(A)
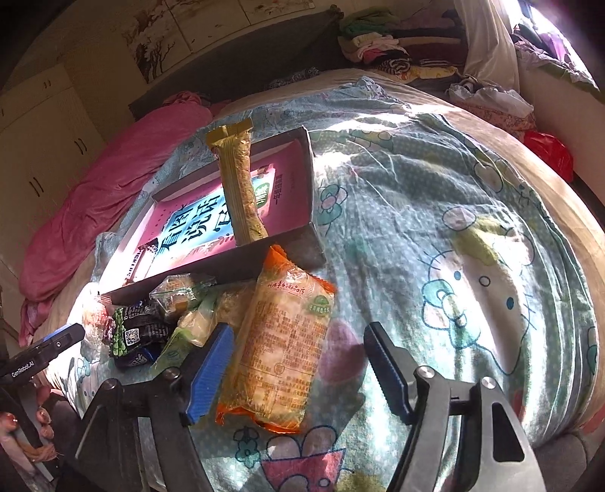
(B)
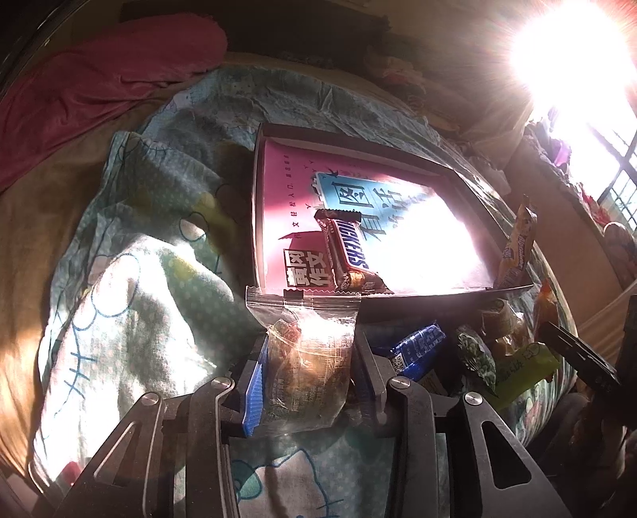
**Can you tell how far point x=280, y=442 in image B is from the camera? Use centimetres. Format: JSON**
{"result_cm": 10.1}

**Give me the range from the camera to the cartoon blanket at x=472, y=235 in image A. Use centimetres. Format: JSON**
{"result_cm": 13.6}

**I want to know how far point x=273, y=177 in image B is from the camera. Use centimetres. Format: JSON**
{"result_cm": 22.2}

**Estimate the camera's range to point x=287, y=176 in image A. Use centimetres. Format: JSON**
{"result_cm": 25.3}

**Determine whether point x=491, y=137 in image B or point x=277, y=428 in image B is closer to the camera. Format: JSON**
{"result": "point x=277, y=428 in image B"}

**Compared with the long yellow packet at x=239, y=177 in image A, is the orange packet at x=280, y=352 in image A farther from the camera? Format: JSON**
{"result": false}

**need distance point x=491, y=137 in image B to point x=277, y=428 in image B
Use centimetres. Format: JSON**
{"result_cm": 196.7}

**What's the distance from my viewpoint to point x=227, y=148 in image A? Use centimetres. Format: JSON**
{"result_cm": 13.9}

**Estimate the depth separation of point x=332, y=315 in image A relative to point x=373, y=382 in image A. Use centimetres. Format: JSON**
{"result_cm": 3.3}

